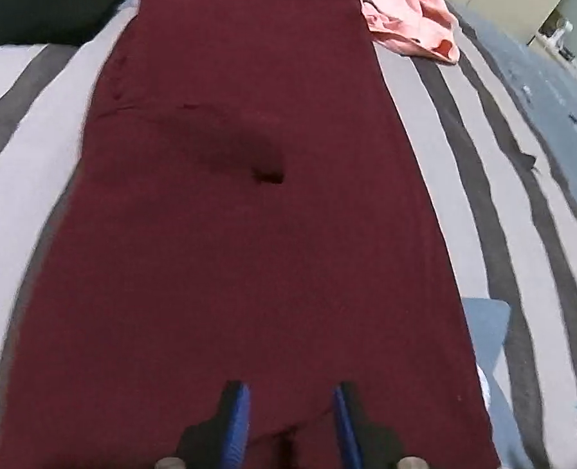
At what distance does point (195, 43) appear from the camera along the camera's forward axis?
9.30 inches

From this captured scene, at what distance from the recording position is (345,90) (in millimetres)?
246

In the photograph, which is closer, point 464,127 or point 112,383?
point 112,383

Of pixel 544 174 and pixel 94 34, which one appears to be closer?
pixel 94 34

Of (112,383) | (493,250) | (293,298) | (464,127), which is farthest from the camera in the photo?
(464,127)

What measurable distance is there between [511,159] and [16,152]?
345 mm

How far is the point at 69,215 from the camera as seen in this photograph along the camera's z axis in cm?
14.4

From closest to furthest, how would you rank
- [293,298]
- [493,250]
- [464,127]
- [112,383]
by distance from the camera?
[112,383], [293,298], [493,250], [464,127]

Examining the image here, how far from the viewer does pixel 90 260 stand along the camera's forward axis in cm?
13.6

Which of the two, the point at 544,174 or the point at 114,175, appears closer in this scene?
the point at 114,175

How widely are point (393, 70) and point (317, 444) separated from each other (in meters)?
0.29

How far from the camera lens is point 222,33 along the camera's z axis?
25.1 centimetres

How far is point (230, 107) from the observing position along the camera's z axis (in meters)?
0.20

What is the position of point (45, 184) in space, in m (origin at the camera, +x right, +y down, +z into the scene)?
(-0.104, -0.025, 0.147)

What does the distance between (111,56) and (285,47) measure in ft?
0.39

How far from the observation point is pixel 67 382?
0.11 metres

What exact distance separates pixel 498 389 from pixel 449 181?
5.20 inches

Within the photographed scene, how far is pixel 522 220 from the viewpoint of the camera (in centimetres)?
24.3

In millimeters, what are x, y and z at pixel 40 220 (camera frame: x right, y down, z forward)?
(-99, -9, 137)

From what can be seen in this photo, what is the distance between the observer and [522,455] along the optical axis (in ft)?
0.46

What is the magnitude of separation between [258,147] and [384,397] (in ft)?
0.42

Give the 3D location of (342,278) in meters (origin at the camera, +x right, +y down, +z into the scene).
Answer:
(0.022, 0.018, 0.163)

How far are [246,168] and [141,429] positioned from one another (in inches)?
4.77
